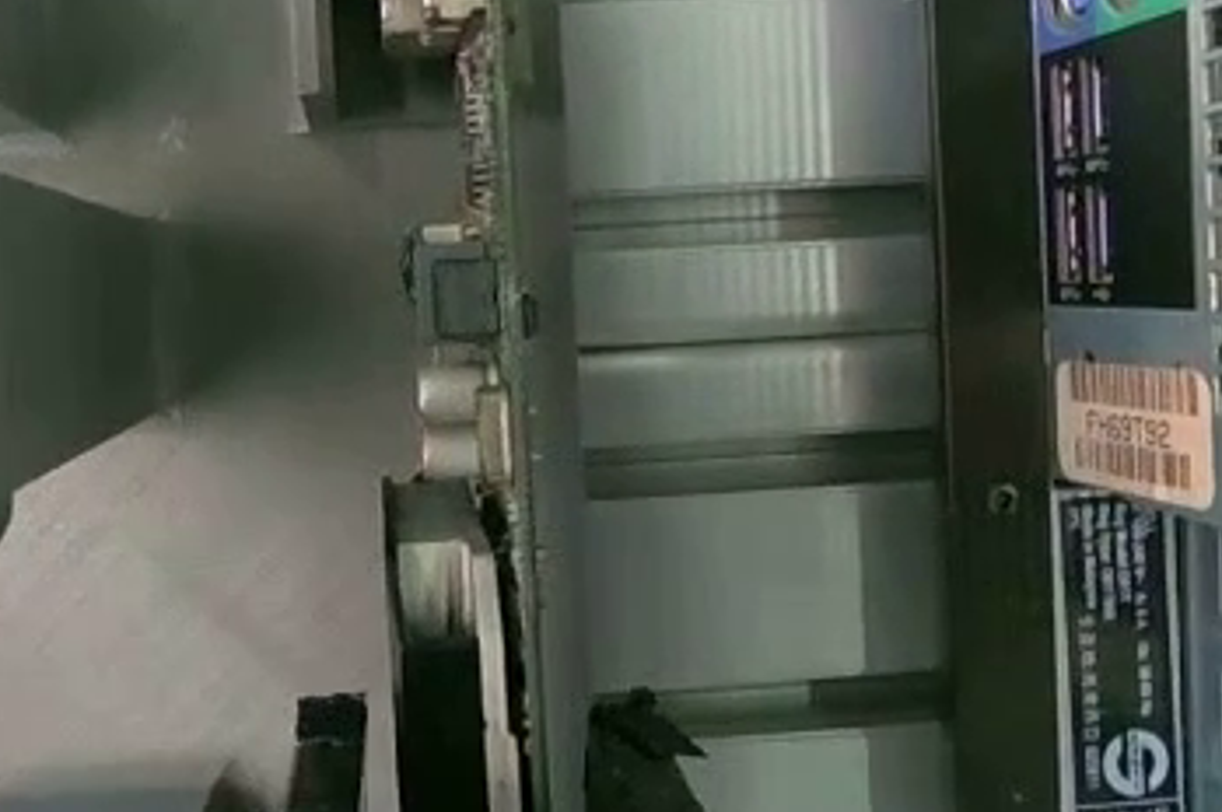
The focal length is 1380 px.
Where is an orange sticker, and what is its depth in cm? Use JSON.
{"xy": [1136, 432], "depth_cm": 18.2}
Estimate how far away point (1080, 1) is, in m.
0.190
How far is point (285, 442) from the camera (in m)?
0.218
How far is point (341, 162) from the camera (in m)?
0.217
